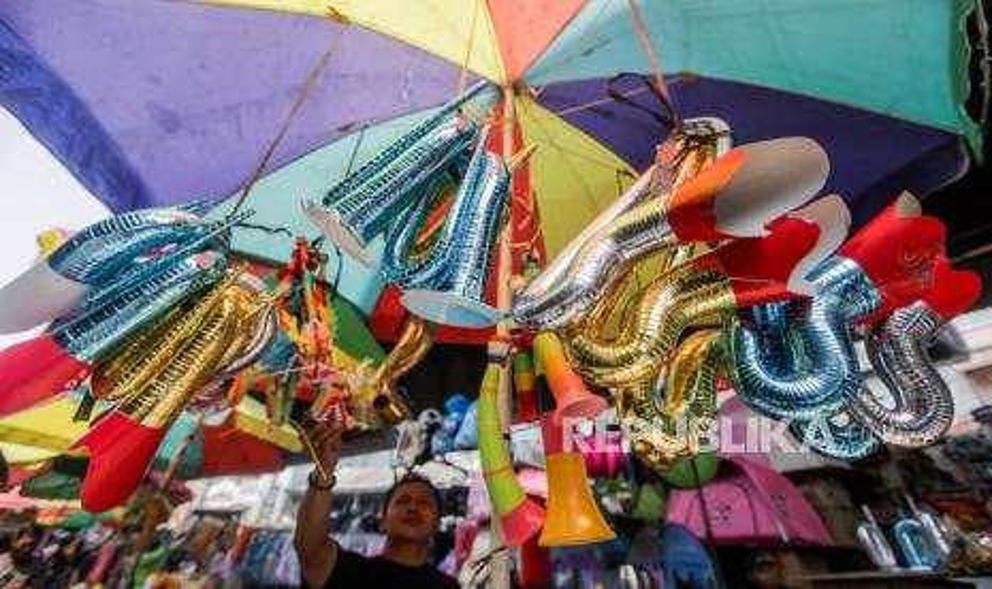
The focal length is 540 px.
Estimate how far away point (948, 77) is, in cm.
126.0
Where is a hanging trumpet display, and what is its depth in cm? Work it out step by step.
Pixel: (500, 462)
Edge pixels: (489, 342), (519, 545)
Size in pixels = √((519 - 489)² + (545 - 342)²) = 205 px
Actual size ≈ 32.0 cm
Depth = focal length × actual size / size in pixels = 540 × 32.0 / 205 = 84.3 cm
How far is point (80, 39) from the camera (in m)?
1.269
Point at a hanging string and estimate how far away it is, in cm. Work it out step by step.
Pixel: (291, 116)
Edge pixels: (233, 212), (346, 24)
Size in pixels = √((346 - 233)² + (212 - 24)²) = 219 px
Actual size ≈ 42.8 cm
Depth = focal length × actual size / size in pixels = 540 × 42.8 / 219 = 105.5 cm
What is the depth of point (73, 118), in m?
1.334
